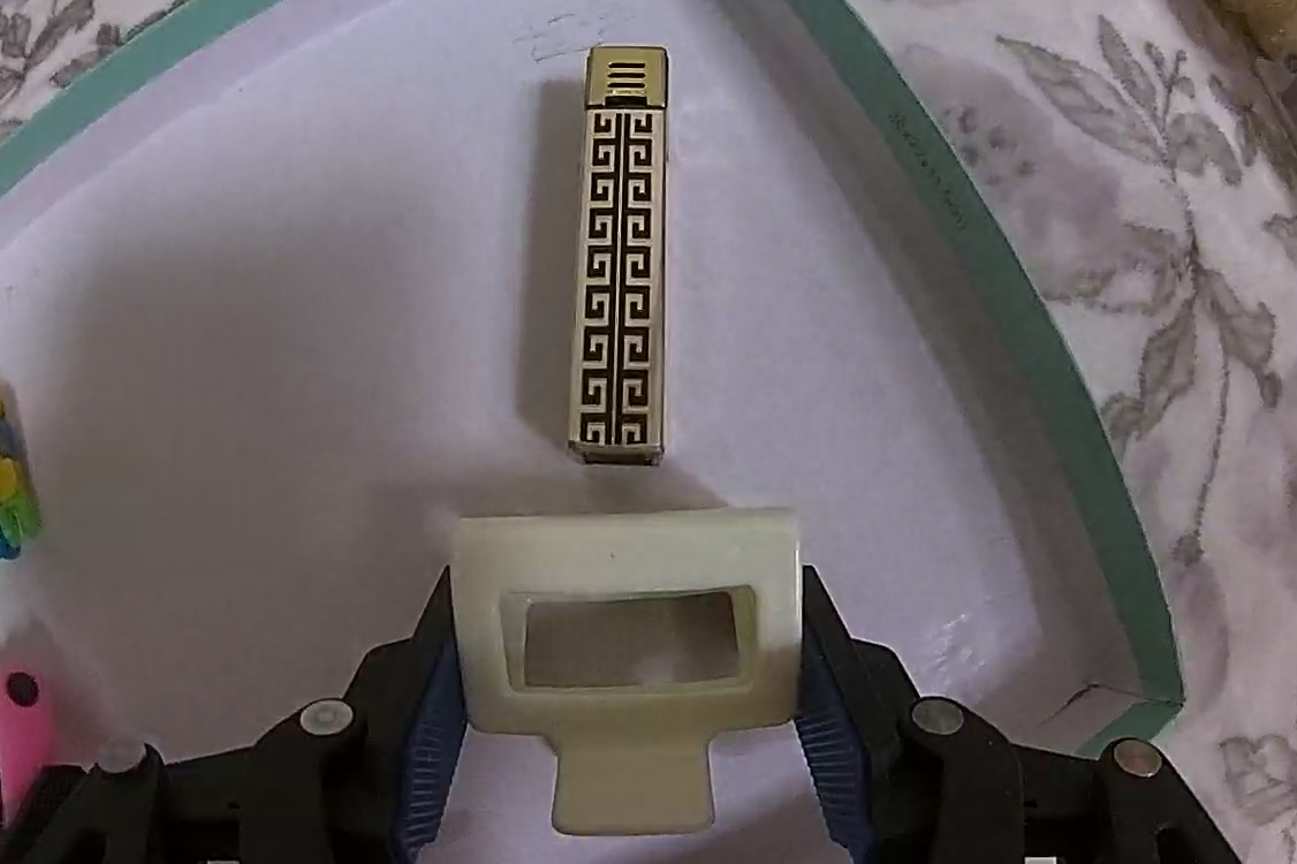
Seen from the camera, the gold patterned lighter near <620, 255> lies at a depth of 11.7 cm.
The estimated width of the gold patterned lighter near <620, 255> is 1.5 cm.
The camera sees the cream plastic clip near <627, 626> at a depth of 11.8 cm.
